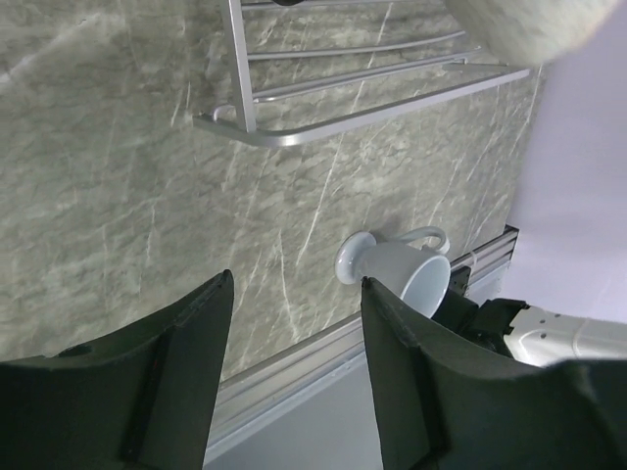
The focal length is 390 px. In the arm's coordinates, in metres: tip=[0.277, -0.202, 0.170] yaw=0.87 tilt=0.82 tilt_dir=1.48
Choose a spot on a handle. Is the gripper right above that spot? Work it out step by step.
Handle: at (423, 232)
Where the gripper would land: (147, 185)
Gap right in the picture ≈ 0.253 m
Gap up in the picture ≈ -0.090 m
Picture right, in the arm's axes = (cos(yaw), sin(yaw)) = (cos(0.87), sin(0.87)) = (0.645, 0.764)
Picture up, in the arm's axes = (-sin(yaw), cos(yaw)) = (-0.764, 0.645)
Move = gap right · picture right + gap up · picture up = 0.253 · (0.645, 0.764) + (-0.090) · (-0.764, 0.645) = (0.232, 0.135) m
Target = tip + move = (0.277, -0.202) + (0.232, 0.135) = (0.509, -0.067) m
Distance to move = √(0.232² + 0.135²) = 0.268 m
Lined up (within 0.02 m)? 0.268 ≥ 0.02, so no
